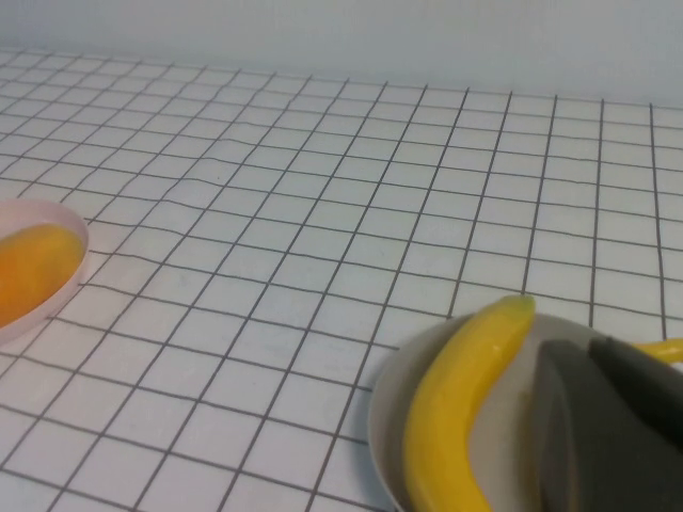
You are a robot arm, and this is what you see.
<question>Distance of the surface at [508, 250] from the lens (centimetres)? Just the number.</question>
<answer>56.5</answer>
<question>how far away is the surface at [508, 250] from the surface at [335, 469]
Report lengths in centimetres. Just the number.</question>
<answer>26.1</answer>
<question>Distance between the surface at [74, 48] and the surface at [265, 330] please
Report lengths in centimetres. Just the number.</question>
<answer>73.7</answer>
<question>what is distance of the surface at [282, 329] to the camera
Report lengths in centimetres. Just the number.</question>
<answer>51.3</answer>
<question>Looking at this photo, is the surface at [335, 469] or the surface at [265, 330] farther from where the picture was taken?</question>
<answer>surface at [265, 330]</answer>
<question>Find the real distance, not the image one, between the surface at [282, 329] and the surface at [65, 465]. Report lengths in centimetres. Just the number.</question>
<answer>17.8</answer>
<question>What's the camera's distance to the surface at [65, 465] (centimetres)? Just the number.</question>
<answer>43.0</answer>
